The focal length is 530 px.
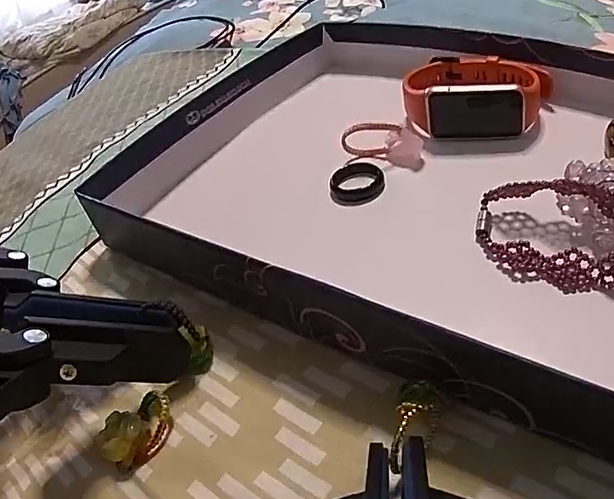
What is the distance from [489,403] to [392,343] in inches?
1.15

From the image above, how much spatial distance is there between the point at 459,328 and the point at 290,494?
6.8cm

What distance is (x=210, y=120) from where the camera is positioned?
0.264 m

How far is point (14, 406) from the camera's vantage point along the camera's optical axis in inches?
4.64

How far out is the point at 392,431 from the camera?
131mm

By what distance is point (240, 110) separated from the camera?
27.7 cm

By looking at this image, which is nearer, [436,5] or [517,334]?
[517,334]

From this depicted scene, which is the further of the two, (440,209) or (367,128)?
(367,128)

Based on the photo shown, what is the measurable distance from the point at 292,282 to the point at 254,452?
0.048 meters

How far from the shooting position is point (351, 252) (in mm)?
185

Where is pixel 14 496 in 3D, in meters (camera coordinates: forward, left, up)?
(0.144, 0.104, -0.077)

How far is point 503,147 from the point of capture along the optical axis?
213mm

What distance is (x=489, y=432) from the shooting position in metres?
0.122

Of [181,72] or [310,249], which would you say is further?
[181,72]

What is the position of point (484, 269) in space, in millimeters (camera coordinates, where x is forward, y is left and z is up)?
(164, -57, -6)

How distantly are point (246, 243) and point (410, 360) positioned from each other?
0.095 meters

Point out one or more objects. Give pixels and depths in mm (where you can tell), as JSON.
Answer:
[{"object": "gold-and-green bead chain", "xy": [411, 409]}, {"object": "orange watch", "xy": [473, 102], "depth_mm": 209}, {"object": "pink ring", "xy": [379, 137]}, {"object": "green pendant", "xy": [131, 435], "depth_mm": 143}, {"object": "black ring", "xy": [358, 184]}, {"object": "purple bead bracelet", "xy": [575, 243]}]

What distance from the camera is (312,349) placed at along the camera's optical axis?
0.159 meters
